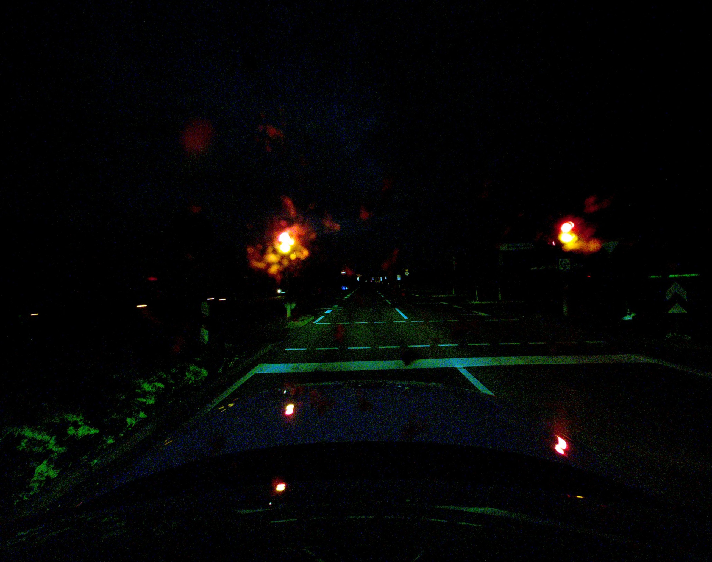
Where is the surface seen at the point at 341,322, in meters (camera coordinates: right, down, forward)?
(-0.71, 1.58, 9.78)

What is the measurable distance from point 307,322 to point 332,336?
2.77m

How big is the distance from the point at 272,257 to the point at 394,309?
21.8 feet

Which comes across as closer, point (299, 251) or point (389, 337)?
point (389, 337)

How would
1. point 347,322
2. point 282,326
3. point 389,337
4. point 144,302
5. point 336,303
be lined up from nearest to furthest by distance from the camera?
point 389,337, point 282,326, point 347,322, point 144,302, point 336,303

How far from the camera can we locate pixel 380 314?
12228 mm

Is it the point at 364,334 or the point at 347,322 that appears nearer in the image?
the point at 364,334

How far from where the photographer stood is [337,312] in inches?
530

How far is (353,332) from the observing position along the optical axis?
7947 millimetres

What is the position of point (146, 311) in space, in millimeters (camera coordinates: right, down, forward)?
(-9433, 1382, 11720)

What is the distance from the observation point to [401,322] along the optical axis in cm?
962

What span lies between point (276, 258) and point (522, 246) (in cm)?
1571

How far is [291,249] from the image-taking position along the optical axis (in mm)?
10925

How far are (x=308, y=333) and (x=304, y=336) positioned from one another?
363mm

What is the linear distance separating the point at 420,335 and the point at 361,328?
208cm

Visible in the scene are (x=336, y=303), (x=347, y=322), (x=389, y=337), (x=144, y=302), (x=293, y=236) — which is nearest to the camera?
(x=389, y=337)

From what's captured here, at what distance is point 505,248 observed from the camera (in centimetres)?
1758

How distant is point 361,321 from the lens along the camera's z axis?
1003 cm

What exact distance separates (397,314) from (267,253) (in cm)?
2823

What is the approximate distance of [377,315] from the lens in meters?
11.8

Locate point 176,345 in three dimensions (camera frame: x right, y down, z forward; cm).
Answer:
(-275, 97, 397)

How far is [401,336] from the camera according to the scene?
7217 millimetres

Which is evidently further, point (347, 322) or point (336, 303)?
point (336, 303)
